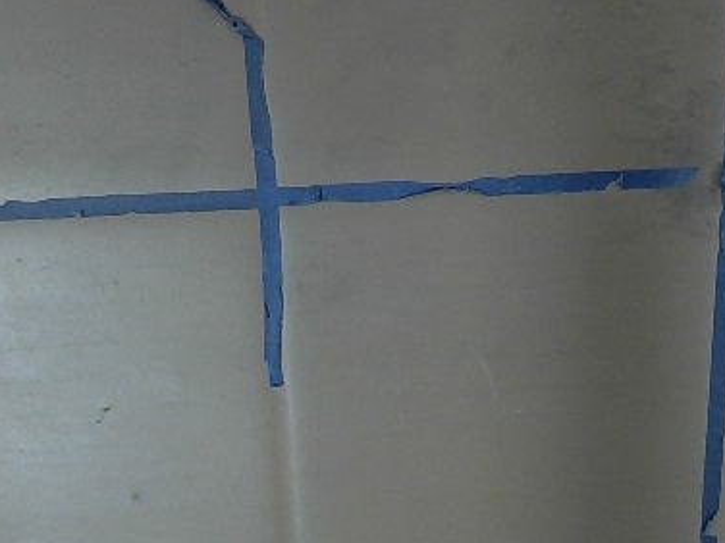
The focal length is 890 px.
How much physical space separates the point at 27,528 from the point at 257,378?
0.155 m

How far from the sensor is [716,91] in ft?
1.455

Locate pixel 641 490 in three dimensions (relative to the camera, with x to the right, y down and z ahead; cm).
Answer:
(15.5, 12.2, 49.0)

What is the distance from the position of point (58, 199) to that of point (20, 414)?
0.391 ft

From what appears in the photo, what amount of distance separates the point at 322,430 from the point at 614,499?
0.549 feet

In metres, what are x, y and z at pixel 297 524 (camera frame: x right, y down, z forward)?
(-0.036, 0.141, 0.491)

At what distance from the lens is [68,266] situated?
45.8 cm

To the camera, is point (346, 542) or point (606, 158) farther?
point (346, 542)

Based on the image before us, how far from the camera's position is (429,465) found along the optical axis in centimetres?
48.5

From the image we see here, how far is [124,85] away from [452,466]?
0.262 meters

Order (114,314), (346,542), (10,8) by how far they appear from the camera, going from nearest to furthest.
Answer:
(10,8)
(114,314)
(346,542)

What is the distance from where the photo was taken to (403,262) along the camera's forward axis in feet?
1.510

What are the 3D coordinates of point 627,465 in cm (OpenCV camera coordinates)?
(14.6, 10.7, 48.6)

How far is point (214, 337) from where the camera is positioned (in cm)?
46.7

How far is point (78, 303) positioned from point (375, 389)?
0.528 ft

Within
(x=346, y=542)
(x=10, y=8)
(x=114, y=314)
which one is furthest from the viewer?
(x=346, y=542)

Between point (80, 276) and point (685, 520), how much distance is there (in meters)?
0.356

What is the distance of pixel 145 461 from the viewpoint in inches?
18.96

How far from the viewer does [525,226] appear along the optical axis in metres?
0.457

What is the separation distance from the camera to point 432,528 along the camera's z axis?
0.493 metres

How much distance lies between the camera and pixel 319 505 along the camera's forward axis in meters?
0.489

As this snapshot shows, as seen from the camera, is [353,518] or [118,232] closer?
[118,232]

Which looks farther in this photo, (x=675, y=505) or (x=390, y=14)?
(x=675, y=505)
